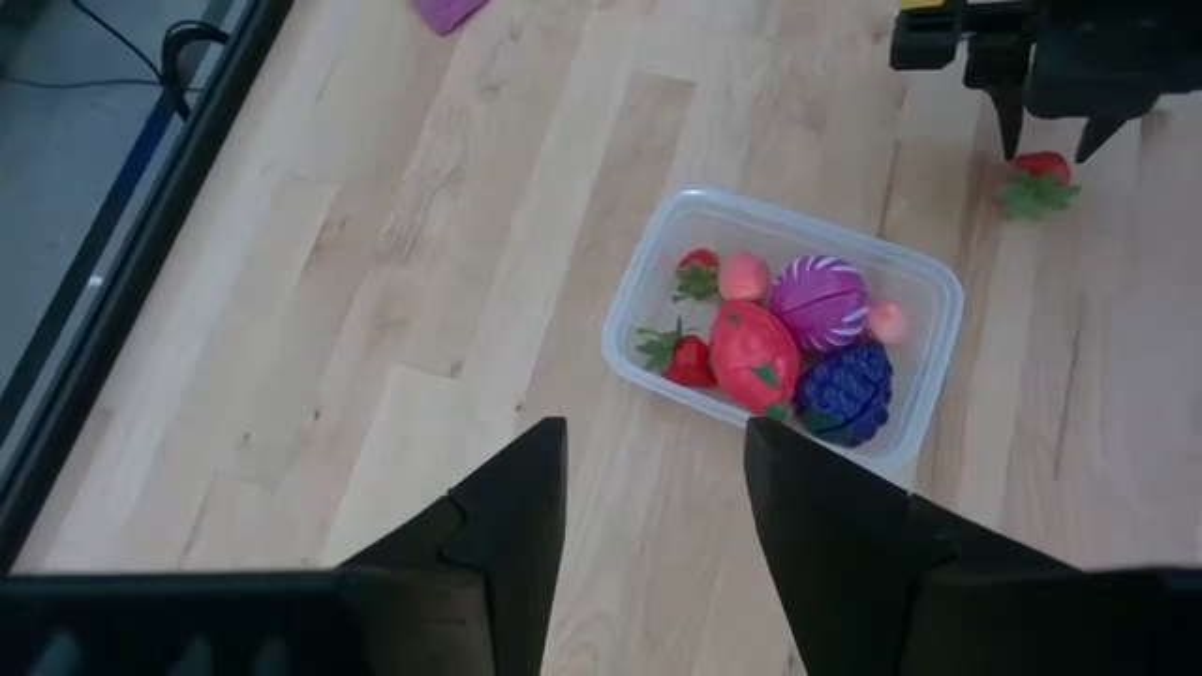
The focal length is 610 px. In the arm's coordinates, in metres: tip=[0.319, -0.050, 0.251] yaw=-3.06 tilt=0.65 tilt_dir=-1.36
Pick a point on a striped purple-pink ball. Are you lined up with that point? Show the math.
Striped purple-pink ball: pixel (819, 291)
Going straight down, the gripper lands at: (668, 506)
Gap right in the image: about 0.084 m
Gap up in the image: about 0.110 m
Image right, in the arm's axes = (cos(yaw), sin(yaw)) = (cos(-3.06), sin(-3.06)) = (-0.997, -0.082)
Image up, in the arm's axes = (-sin(yaw), cos(yaw)) = (0.082, -0.997)
Move = gap right * image right + gap up * image up = 0.084 * (-0.997, -0.082) + 0.110 * (0.082, -0.997) = (-0.075, -0.117) m
New position = tip + move = (0.319, -0.050) + (-0.075, -0.117) = (0.244, -0.167) m
Distance to move = sqrt((-0.075)^2 + (-0.117)^2) = 0.139 m
Lined up (within 0.02 m)? 0.139 >= 0.02, so no
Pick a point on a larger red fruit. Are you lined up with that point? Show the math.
Larger red fruit: pixel (754, 350)
Going straight down, the gripper lands at: (668, 506)
Gap right in the image: about 0.048 m
Gap up in the image: about 0.078 m
Image right, in the arm's axes = (cos(yaw), sin(yaw)) = (cos(-3.06), sin(-3.06)) = (-0.997, -0.082)
Image up, in the arm's axes = (-sin(yaw), cos(yaw)) = (0.082, -0.997)
Move = gap right * image right + gap up * image up = 0.048 * (-0.997, -0.082) + 0.078 * (0.082, -0.997) = (-0.041, -0.082) m
New position = tip + move = (0.319, -0.050) + (-0.041, -0.082) = (0.278, -0.132) m
Distance to move = sqrt((-0.041)^2 + (-0.082)^2) = 0.092 m
Lined up (within 0.02 m)? 0.092 >= 0.02, so no
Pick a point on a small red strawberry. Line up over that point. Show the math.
Small red strawberry: pixel (699, 263)
Going straight down, the gripper lands at: (668, 506)
Gap right in the image: about 0.023 m
Gap up in the image: about 0.146 m
Image right, in the arm's axes = (cos(yaw), sin(yaw)) = (cos(-3.06), sin(-3.06)) = (-0.997, -0.082)
Image up, in the arm's axes = (-sin(yaw), cos(yaw)) = (0.082, -0.997)
Move = gap right * image right + gap up * image up = 0.023 * (-0.997, -0.082) + 0.146 * (0.082, -0.997) = (-0.011, -0.147) m
New position = tip + move = (0.319, -0.050) + (-0.011, -0.147) = (0.308, -0.197) m
Distance to move = sqrt((-0.011)^2 + (-0.147)^2) = 0.147 m
Already lined up (within 0.02 m)? 0.147 >= 0.02, so no
